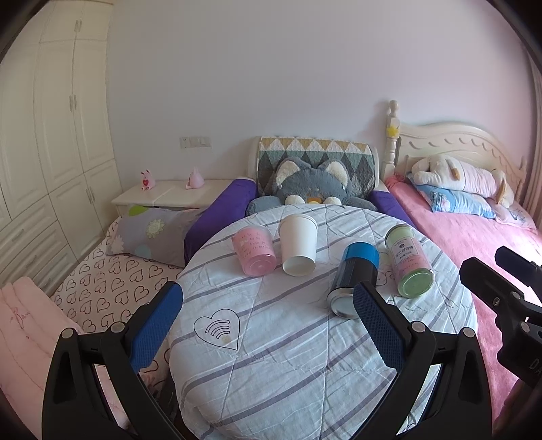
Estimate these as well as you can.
Where would you grab the cushion @ (443, 200), its left or right side, to pull it in toward the middle of the image?
A: left B: right
Answer: A
If this photo were cropped to just its right half, would most of the cushion @ (443, 200) survive the crop?
A: yes B: no
Answer: A
